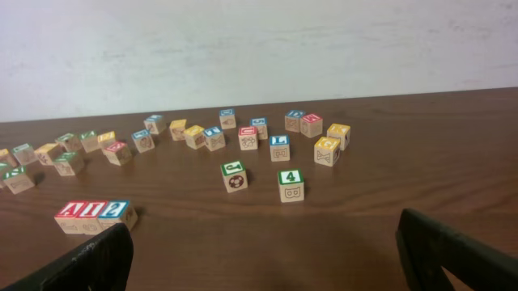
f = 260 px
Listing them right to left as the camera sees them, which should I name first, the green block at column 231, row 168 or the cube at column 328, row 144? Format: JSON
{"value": "the cube"}
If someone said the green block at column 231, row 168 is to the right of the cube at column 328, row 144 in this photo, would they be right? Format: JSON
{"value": "no"}
